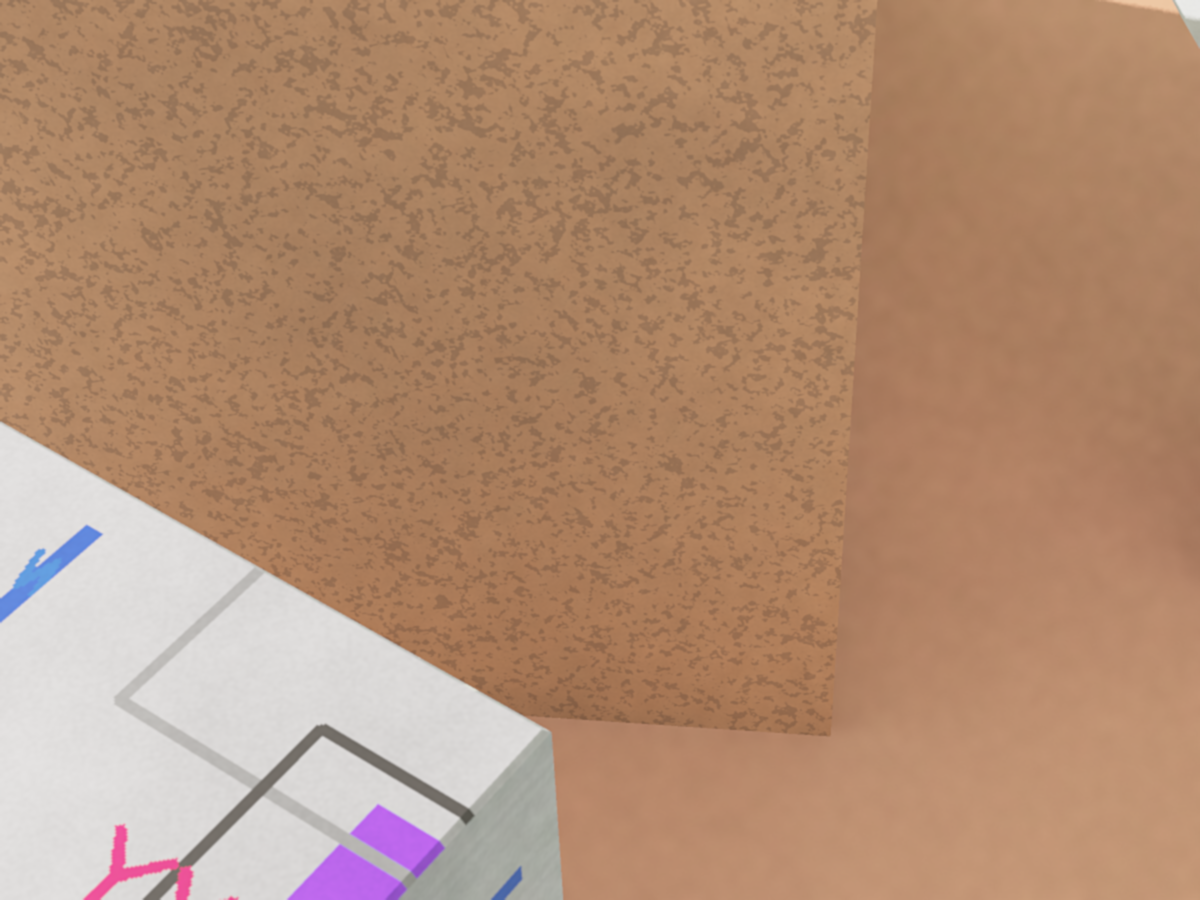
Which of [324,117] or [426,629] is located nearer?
[324,117]

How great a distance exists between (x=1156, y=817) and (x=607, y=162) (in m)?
0.195

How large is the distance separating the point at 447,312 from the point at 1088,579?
0.612ft

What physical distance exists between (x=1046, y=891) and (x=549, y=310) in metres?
0.163

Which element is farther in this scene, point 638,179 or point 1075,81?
point 1075,81

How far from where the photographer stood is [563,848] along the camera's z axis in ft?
1.671

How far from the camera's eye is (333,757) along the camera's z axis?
273 mm

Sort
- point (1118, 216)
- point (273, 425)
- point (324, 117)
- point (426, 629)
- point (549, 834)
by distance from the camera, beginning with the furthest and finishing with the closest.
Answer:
1. point (1118, 216)
2. point (426, 629)
3. point (273, 425)
4. point (324, 117)
5. point (549, 834)

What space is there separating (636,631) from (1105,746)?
0.106 metres

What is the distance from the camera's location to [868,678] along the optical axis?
539 mm

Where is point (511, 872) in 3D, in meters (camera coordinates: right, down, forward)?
(-0.010, 0.050, 0.283)

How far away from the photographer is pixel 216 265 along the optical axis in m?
0.448

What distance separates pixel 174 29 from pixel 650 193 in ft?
0.285

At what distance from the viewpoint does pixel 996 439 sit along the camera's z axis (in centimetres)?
59.1

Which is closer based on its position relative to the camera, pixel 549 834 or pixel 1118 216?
pixel 549 834

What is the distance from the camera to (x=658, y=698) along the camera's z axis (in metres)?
0.525

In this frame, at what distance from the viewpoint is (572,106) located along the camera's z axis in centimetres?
41.3

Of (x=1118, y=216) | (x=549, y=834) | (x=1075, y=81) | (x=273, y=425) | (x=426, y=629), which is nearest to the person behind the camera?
(x=549, y=834)

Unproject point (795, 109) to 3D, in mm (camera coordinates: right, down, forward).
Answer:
(33, -58, 408)

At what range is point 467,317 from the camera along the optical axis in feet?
1.479

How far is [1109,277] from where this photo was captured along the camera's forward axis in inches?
24.87

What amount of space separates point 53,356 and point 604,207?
118 millimetres

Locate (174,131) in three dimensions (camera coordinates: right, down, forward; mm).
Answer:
(-75, -56, 427)
